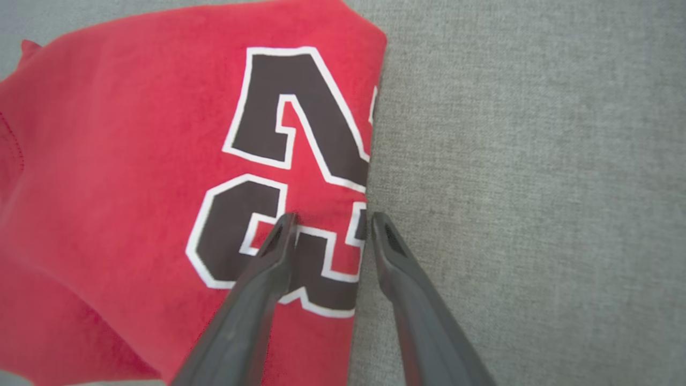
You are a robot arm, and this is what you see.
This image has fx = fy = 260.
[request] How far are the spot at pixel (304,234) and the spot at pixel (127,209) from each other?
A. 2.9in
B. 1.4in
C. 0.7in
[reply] A
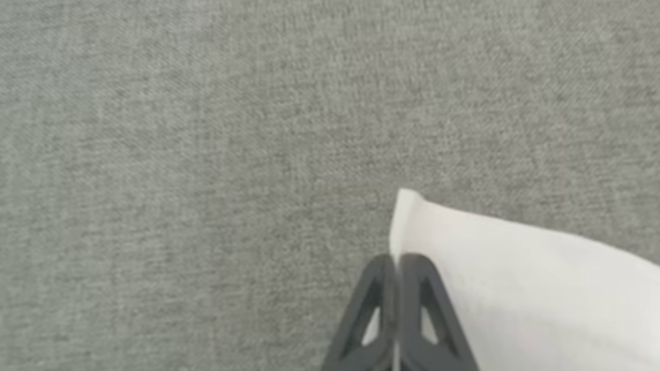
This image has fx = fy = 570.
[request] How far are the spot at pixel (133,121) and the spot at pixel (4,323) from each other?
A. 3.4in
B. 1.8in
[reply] B
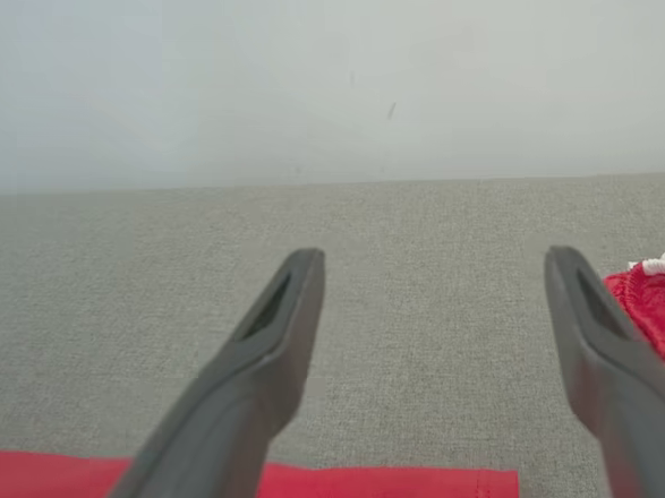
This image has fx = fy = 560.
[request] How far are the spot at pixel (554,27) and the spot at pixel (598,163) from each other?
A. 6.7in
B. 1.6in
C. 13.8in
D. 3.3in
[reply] A
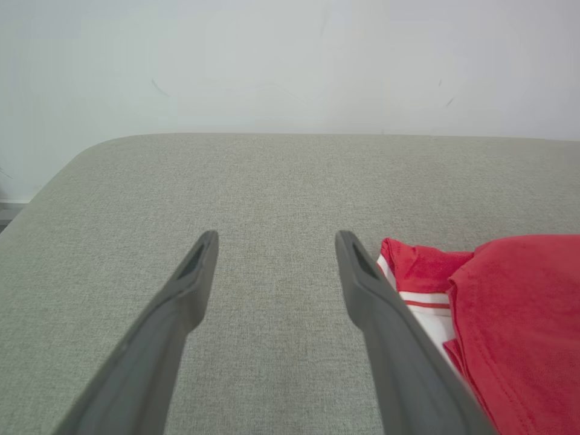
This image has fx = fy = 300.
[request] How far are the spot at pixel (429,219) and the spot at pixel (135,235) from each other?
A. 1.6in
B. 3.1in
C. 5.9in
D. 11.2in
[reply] D
